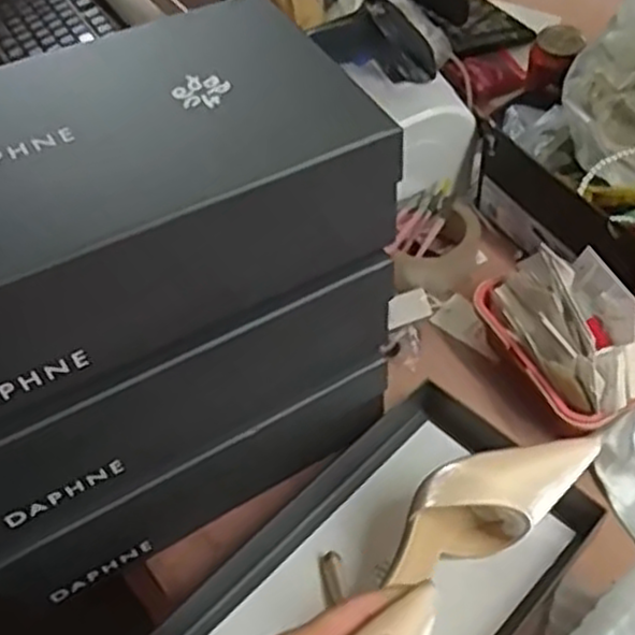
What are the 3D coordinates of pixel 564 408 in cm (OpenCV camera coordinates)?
(19.5, 7.2, 59.9)

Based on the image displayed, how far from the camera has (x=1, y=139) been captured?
0.463 meters

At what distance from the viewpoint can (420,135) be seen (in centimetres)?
72.7

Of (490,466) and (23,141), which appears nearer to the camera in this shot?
(23,141)

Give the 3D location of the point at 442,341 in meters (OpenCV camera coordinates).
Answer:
(0.117, 0.022, 0.723)

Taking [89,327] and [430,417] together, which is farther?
[430,417]

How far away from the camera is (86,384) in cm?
47.2

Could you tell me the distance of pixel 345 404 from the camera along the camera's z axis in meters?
0.597

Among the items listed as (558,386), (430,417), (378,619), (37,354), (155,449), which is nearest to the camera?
(378,619)

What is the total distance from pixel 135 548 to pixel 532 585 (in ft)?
0.956

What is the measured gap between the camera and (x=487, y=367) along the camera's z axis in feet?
2.404

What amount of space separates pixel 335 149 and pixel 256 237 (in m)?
0.069

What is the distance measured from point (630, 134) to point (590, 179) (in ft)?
0.197

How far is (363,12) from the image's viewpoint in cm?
70.6

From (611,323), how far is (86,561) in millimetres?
432

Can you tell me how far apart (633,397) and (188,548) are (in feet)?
1.171

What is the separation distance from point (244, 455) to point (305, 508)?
7.0cm

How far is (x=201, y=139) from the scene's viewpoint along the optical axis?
18.42 inches

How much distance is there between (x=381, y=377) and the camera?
0.606 m

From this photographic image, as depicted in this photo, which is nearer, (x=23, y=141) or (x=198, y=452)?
(x=23, y=141)

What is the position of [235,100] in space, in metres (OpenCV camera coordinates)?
(-0.047, -0.129, 0.485)

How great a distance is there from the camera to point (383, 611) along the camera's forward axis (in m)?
0.377

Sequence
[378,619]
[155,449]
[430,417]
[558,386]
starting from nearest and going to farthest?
[378,619] → [155,449] → [558,386] → [430,417]
